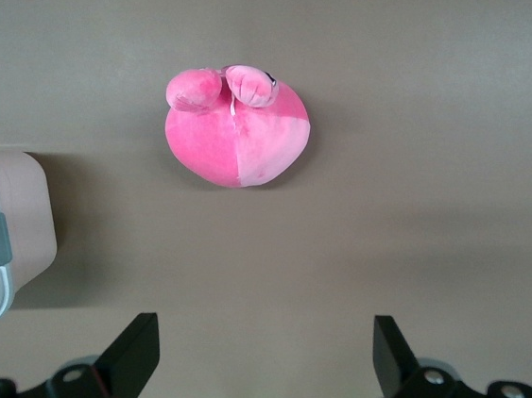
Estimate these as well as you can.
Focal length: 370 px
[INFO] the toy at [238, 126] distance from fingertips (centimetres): 28.1
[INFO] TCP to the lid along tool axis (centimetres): 26.8
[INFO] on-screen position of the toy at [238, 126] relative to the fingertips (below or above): above
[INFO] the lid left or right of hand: left
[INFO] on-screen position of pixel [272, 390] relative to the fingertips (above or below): below
